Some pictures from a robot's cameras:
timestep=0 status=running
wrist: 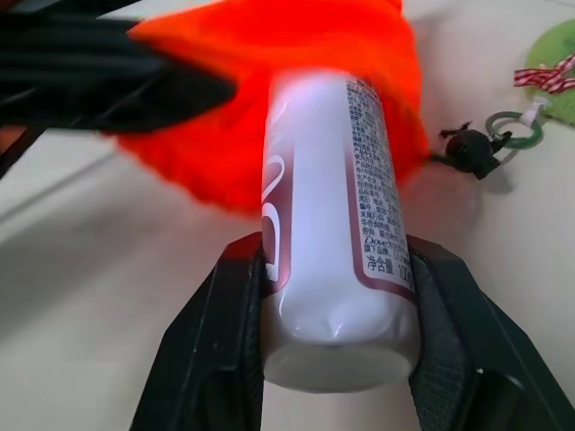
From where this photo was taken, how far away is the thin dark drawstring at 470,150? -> roughly 16.1 cm
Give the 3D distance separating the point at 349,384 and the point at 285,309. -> roughly 2.1 cm
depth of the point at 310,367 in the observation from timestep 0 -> roughly 7.1 cm
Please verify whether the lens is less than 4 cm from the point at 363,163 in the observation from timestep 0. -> no
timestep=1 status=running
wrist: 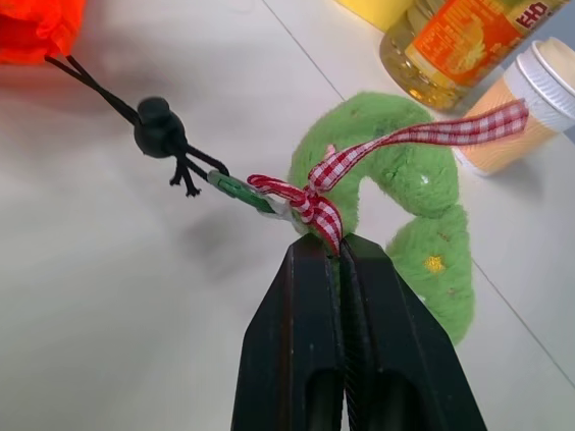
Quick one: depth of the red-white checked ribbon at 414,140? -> roughly 9.8 cm
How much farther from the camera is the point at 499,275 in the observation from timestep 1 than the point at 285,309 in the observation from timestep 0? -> 22.6 cm
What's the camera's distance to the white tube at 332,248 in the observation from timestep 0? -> roughly 7.3 cm
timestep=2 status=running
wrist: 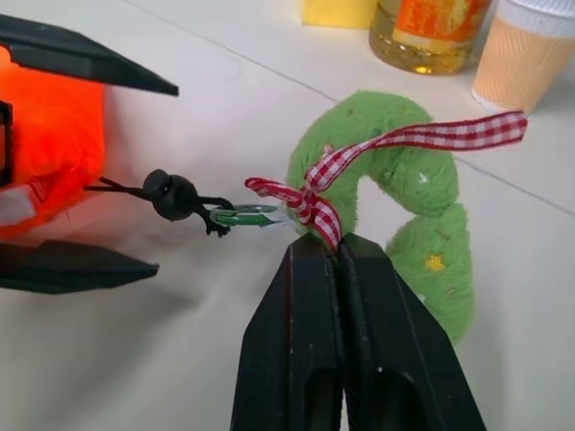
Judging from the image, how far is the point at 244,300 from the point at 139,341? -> roughly 5.1 cm
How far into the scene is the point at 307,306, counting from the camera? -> roughly 6.7 cm
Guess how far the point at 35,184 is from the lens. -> roughly 18.1 cm
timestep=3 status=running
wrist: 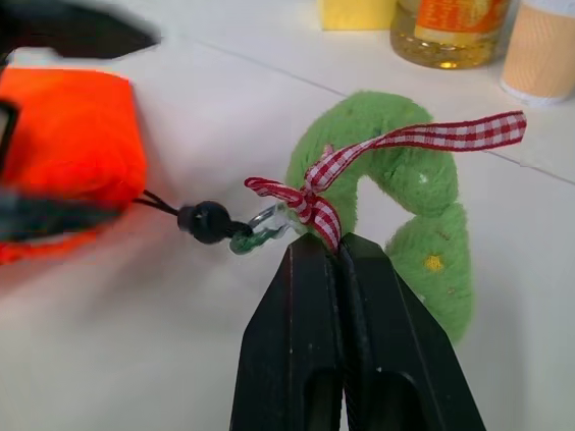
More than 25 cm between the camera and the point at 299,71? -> yes
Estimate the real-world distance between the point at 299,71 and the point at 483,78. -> roughly 16.6 cm
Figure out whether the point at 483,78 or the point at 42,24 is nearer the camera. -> the point at 42,24
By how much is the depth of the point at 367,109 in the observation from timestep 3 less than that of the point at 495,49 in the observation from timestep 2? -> 21.0 cm
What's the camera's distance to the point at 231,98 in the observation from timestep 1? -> roughly 25.4 cm
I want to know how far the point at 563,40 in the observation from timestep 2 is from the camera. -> roughly 29.5 cm
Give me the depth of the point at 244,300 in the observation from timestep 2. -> roughly 19.6 cm
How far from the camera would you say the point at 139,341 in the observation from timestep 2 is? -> roughly 17.7 cm
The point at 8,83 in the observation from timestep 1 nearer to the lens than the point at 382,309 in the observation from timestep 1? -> no
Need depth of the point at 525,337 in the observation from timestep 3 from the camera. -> roughly 18.3 cm
